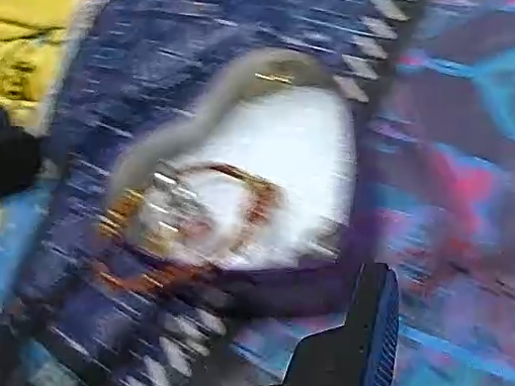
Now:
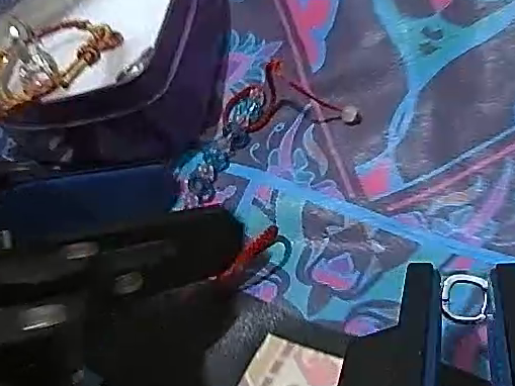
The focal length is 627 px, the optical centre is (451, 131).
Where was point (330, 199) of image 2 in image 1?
[505, 369]
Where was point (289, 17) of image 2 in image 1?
[449, 184]
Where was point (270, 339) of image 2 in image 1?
out of view
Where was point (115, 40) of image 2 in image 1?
[281, 201]
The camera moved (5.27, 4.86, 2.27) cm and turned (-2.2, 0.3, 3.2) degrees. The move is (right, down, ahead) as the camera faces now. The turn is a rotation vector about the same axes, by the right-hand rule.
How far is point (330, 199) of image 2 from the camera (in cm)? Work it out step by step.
Match in image 1: (505, 369)
Lens distortion: too large to triangulate
Estimated depth ≈ 16.9 cm
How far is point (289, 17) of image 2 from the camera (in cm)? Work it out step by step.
Match in image 1: (449, 184)
Lens distortion: too large to triangulate
Estimated depth ≈ 20.4 cm
